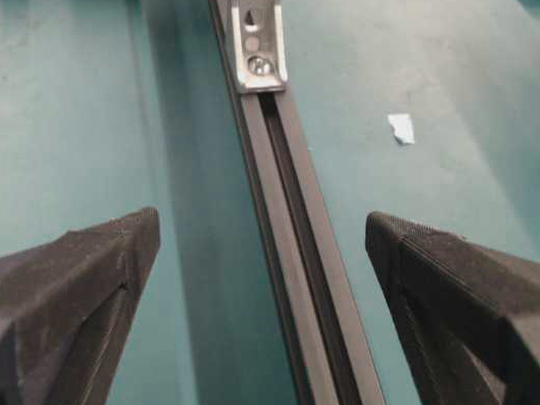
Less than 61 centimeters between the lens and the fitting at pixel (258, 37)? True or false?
true

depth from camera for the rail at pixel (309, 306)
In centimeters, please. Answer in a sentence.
The estimated depth of the rail at pixel (309, 306) from the camera is 19.0 centimeters.

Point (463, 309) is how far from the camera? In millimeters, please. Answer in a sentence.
From where the picture was taken, point (463, 309) is about 110 millimeters away.

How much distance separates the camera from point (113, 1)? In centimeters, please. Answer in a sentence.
From the viewpoint of this photo, point (113, 1) is 32.7 centimeters away.

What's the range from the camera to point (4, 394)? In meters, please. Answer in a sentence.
Measured from the camera, point (4, 394) is 0.087 meters away.

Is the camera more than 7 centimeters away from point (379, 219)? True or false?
true

